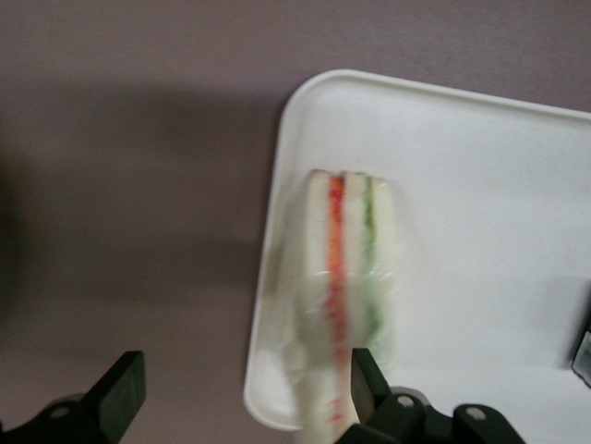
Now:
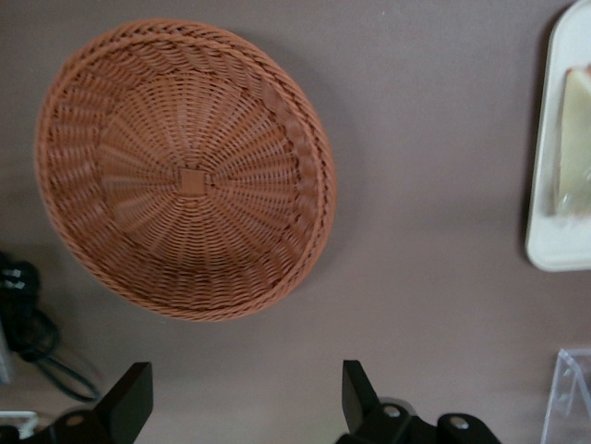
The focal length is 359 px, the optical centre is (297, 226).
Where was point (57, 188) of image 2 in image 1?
out of view
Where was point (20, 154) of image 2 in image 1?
out of view
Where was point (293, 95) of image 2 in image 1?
out of view
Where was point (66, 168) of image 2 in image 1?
out of view
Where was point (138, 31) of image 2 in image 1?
out of view
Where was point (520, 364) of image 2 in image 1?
out of view
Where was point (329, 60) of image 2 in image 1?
out of view
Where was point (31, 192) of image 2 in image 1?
out of view
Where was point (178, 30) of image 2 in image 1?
out of view
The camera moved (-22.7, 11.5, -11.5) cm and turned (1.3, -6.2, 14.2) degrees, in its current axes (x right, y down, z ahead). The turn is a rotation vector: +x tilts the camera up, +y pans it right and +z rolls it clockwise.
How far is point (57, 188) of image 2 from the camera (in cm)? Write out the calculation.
Match in image 1: out of view, so can't triangulate
Depth ≈ 36.2 cm
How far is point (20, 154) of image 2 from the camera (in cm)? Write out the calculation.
Match in image 1: out of view, so can't triangulate
Depth ≈ 39.9 cm
